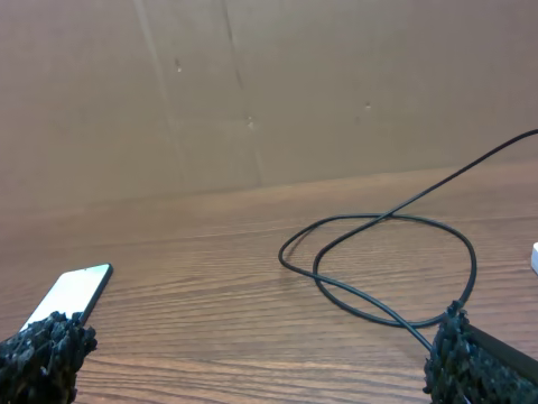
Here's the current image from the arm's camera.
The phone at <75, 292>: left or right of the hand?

left

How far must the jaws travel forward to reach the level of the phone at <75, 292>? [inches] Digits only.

11.5

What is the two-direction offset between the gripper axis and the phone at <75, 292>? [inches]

9.2 left; 8.8 down

